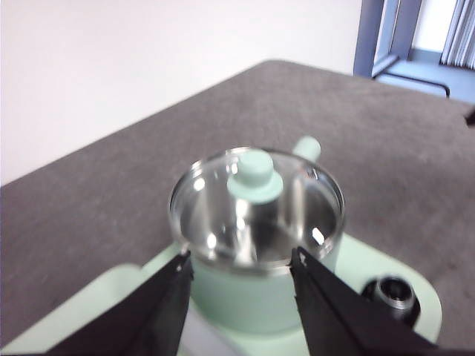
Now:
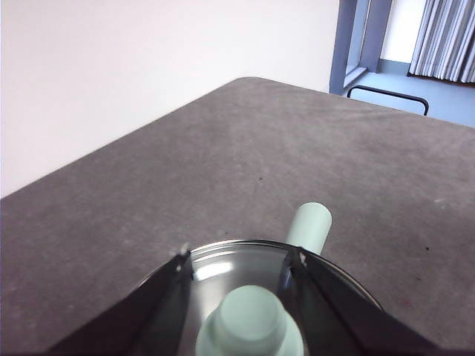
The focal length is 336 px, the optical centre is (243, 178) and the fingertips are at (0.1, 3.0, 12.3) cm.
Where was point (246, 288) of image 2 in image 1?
[255, 154]
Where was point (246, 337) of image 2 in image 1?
[253, 169]
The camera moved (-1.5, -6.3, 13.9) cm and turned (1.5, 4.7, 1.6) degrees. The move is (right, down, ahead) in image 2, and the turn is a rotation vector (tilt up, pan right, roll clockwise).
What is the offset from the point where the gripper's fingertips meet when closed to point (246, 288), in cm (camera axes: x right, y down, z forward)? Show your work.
Match in image 1: (255, 154)
Lens distortion: small
Without the rotation = (255, 154) rotated by (-1.5, -4.7, -1.6) degrees = (227, 163)
Disparity in y = 163 - 288 = -125 px
Pixels from centre = 163 - 178 = -15 px
Depth = (focal length · move down - pixels from centre · move ahead) / disparity = (336 · (-6.3) - (-15) · 13.9) / (-125) = (-2116.8 - (-208.5)) / (-125) = -1908.3 / (-125) = 15.3 cm
Right of the camera = (x - centre x) · depth / focal length = (246 - 243) · 15.3 / 336 = 0.1 cm
Down from the camera = (y - centre y) · depth / focal length = (288 - 178) · 15.3 / 336 = 5.0 cm
Offset = (right, down, depth) - fingertips = (0.1, 5.0, 15.3) - (0.1, 3.0, 12.3) = (0.0, 2.0, 3.0) cm
If I closed now, would that point be between the fingertips? no
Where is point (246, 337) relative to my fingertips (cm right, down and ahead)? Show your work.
Match in image 1: (253, 169)
Lens distortion: small
Without the rotation = (253, 169) rotated by (-1.5, -4.7, -1.6) degrees = (225, 178)
Disparity in y = 178 - 337 = -159 px
Pixels from centre = 178 - 178 = 0 px
Depth = (focal length · move down - pixels from centre · move ahead) / disparity = (336 · (-6.3) - 0 · 13.9) / (-159) = (-2116.8 - 0) / (-159) = -2116.8 / (-159) = 13.3 cm
Right of the camera = (x - centre x) · depth / focal length = (246 - 243) · 13.3 / 336 = 0.1 cm
Down from the camera = (y - centre y) · depth / focal length = (337 - 178) · 13.3 / 336 = 6.3 cm
Offset = (right, down, depth) - fingertips = (0.1, 6.3, 13.3) - (0.1, 3.0, 12.3) = (0.0, 3.3, 1.0) cm
If I closed now, would that point be between the fingertips? no
